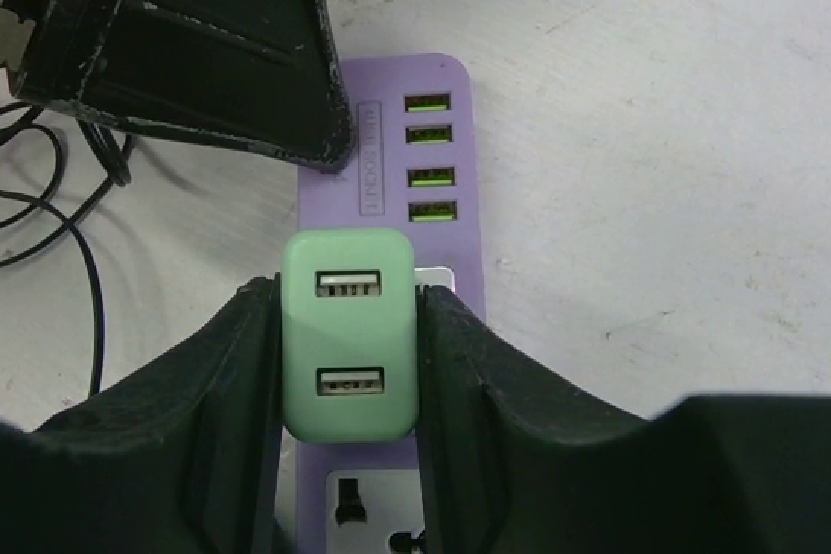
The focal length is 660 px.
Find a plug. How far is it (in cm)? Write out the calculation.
Position in the image: (350, 404)
Edges: (347, 230), (350, 442)
Size in pixels = sqrt((350 - 347)^2 + (442 - 230)^2) = 212 px
Actual size ≈ 3.9 cm
Depth = focal length * actual size / size in pixels = 660 * 3.9 / 212 = 12.1 cm
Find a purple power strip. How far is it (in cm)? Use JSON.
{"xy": [359, 198], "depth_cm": 17.8}
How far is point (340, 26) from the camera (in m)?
0.226
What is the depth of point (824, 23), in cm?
20.8
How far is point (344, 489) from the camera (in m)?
0.162
